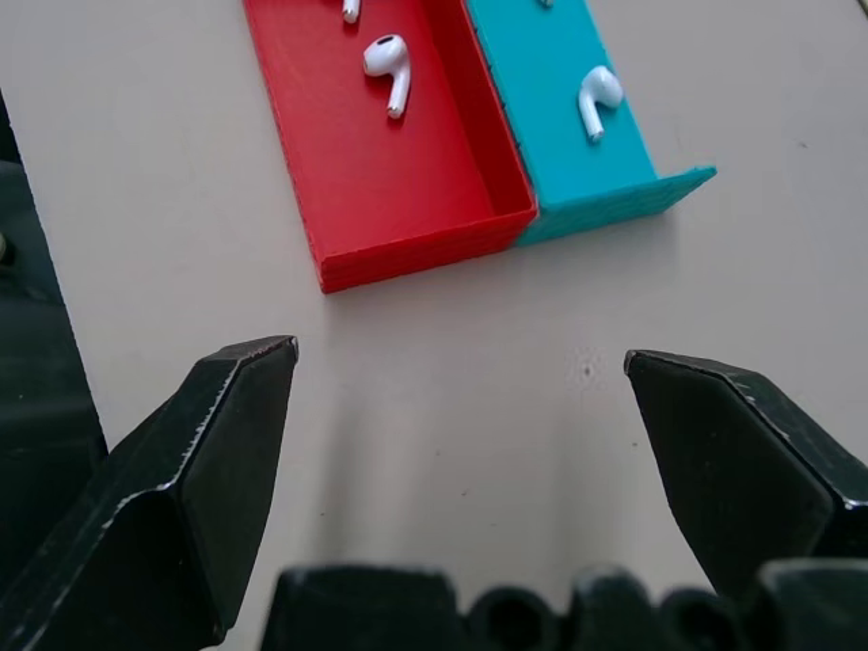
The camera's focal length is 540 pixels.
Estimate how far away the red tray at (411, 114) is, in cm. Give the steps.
True size ≈ 7.7 cm
Endpoints: (283, 150), (495, 91)
Size in pixels = √((495 - 283)² + (150 - 91)²) = 220 px
Depth = focal length × true size / size in pixels = 540 × 7.7 / 220 = 18.9 cm
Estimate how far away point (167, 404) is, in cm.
6.6
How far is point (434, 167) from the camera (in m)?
0.20
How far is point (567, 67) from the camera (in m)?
0.21
